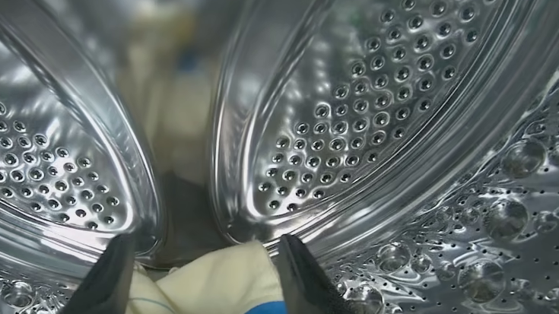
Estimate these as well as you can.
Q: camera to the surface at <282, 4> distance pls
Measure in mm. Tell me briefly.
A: 230 mm or so.
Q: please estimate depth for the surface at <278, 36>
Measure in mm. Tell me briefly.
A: About 237 mm.
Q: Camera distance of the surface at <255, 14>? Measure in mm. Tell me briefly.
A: Depth: 229 mm.
